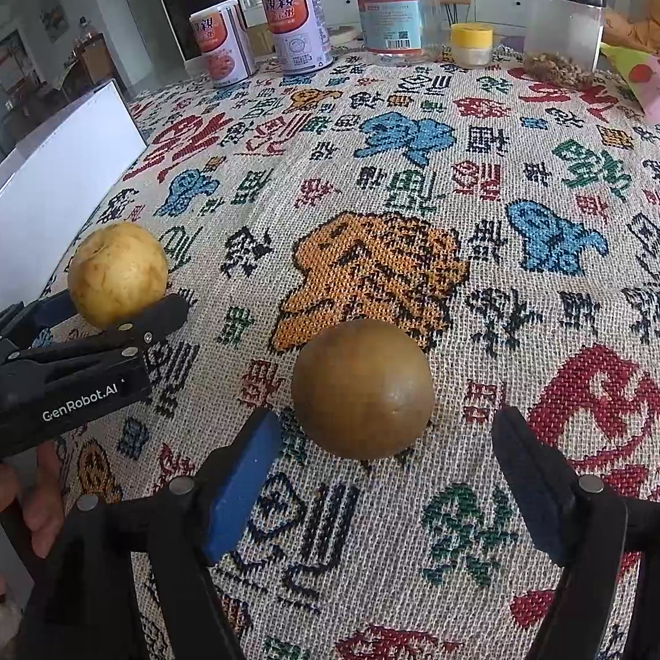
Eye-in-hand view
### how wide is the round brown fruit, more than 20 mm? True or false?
true

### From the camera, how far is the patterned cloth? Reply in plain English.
Somewhere near 183 mm.

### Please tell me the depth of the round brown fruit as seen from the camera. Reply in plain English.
104 mm.

